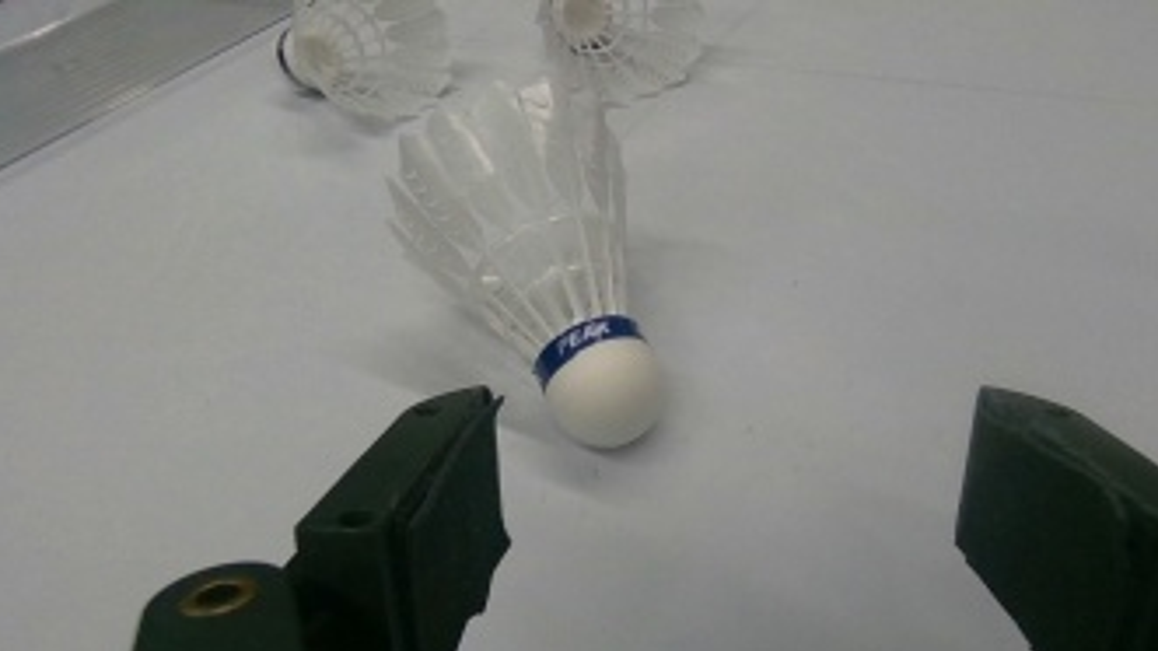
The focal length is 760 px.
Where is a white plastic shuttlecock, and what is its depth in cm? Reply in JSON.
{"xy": [509, 183], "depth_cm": 16.8}
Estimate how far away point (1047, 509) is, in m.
0.080
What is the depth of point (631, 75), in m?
0.301
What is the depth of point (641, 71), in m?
0.302
